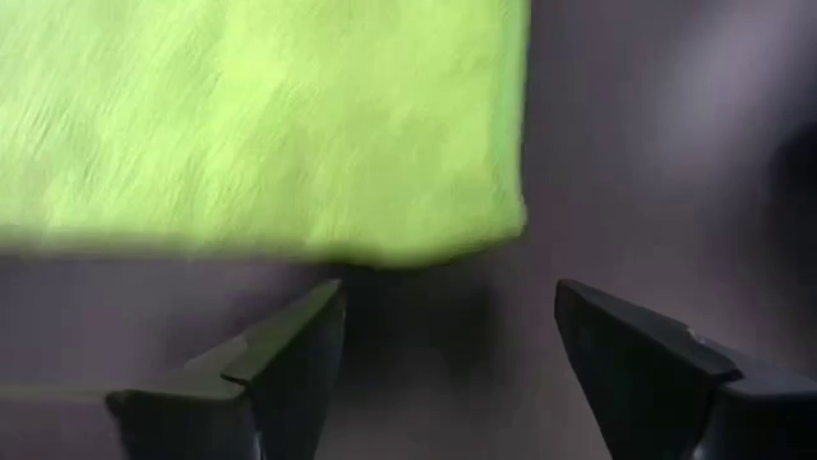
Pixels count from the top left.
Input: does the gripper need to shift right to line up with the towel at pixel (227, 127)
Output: nope
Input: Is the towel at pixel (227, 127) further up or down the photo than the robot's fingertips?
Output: up
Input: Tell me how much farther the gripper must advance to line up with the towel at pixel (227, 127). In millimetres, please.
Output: 24 mm
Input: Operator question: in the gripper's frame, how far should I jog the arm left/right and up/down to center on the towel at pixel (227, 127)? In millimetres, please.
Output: 63 mm to the left; 44 mm up
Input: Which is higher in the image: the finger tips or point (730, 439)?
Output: the finger tips
